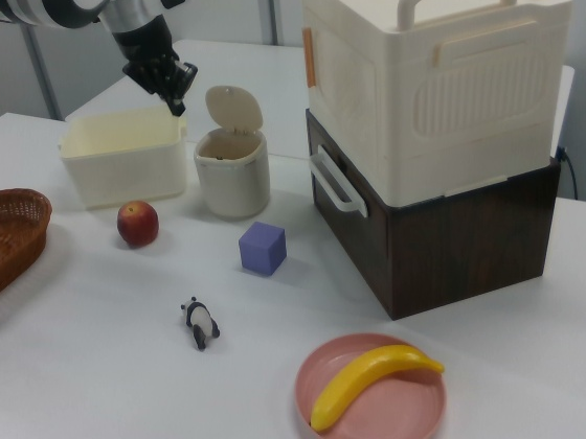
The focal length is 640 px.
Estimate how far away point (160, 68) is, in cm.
90.7
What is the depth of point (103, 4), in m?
0.754
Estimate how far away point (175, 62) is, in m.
0.901
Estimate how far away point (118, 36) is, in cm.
85.9
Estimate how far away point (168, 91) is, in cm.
94.3
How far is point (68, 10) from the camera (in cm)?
72.0
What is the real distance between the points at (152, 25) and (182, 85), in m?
0.099
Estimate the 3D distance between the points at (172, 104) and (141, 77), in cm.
6.0
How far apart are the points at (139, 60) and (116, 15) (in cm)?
7.8
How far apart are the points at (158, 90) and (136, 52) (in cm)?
9.5
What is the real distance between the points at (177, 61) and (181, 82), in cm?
3.0
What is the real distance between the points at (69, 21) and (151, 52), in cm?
15.6
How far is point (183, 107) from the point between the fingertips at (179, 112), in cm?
1.6
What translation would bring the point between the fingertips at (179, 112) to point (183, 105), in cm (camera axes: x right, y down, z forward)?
0.8, -0.9, -1.7
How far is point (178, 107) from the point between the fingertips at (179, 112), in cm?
2.3
